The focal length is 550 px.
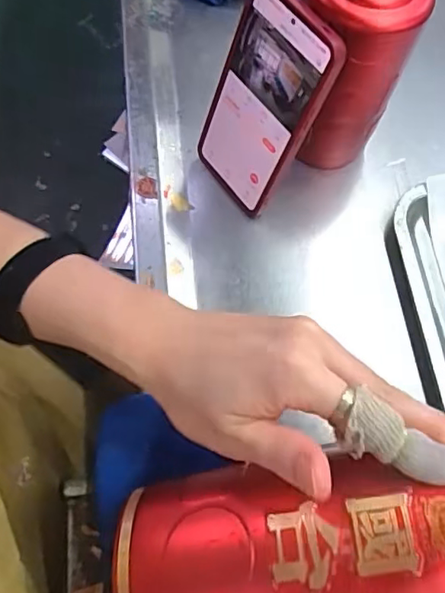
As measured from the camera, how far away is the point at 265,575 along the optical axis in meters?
0.261

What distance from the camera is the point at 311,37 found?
0.316m

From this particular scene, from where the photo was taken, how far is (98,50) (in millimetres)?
1389

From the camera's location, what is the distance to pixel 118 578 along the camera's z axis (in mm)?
296

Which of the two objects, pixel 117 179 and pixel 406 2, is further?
pixel 117 179

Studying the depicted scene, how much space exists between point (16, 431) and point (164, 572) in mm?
210

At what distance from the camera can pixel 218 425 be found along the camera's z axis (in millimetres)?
267

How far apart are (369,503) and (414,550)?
0.025m

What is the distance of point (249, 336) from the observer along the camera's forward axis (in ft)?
0.900

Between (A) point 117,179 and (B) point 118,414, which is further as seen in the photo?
(A) point 117,179

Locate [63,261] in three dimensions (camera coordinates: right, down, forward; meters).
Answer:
(-0.092, -0.023, 0.335)

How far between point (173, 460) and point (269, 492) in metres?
0.075

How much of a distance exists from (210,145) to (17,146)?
40.64 inches

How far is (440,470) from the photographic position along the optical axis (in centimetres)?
24.9

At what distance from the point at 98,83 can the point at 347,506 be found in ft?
3.888

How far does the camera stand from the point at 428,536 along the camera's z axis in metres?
0.245

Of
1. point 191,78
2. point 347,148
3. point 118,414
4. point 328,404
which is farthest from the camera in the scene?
point 191,78

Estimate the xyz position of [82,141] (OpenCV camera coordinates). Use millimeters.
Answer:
(-328, -375, 1317)

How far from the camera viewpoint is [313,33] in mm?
314

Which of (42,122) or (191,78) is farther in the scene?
(42,122)

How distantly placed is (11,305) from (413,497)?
23.6 centimetres

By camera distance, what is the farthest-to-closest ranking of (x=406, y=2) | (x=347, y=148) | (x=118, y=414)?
1. (x=347, y=148)
2. (x=118, y=414)
3. (x=406, y=2)

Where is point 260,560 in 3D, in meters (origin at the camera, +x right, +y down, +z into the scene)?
(0.019, 0.115, 0.264)
